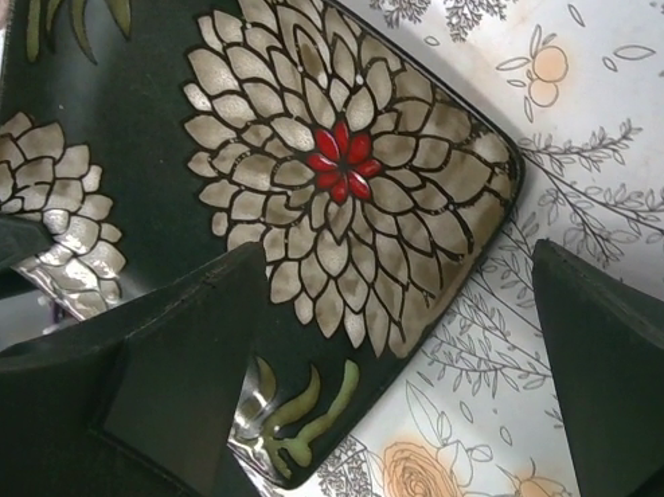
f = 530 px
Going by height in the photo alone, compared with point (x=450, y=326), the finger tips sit higher.
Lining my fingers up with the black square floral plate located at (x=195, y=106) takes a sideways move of 7.7 centimetres to the left.
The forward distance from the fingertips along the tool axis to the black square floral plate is 6.7 centimetres.
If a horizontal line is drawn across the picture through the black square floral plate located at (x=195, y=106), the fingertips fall below it.
